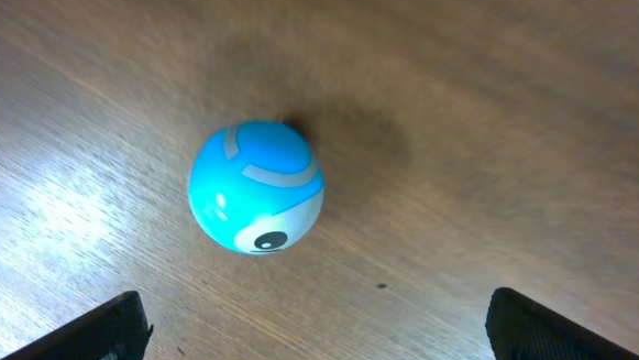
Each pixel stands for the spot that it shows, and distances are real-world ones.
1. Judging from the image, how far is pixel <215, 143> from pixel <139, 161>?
Roughly 8.3 centimeters.
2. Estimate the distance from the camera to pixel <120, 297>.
Roughly 8.8 centimeters.
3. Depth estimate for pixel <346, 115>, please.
Roughly 18.2 centimeters.
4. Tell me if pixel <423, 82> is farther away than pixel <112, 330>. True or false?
True.
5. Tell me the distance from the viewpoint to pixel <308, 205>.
Roughly 14.4 centimeters.
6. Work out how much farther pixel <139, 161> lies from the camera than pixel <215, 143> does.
Roughly 5.7 centimeters.
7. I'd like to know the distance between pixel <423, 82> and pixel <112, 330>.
Roughly 15.9 centimeters.
